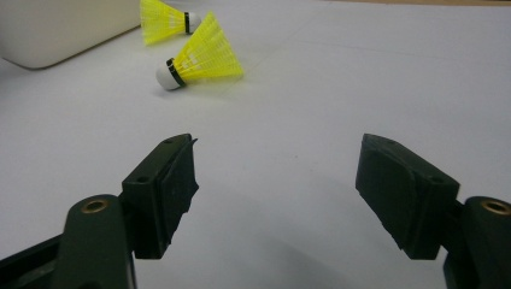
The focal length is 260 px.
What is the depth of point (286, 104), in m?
0.221
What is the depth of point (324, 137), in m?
0.186
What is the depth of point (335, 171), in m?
0.163
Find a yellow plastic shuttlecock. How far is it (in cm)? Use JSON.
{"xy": [206, 60], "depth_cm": 24.3}
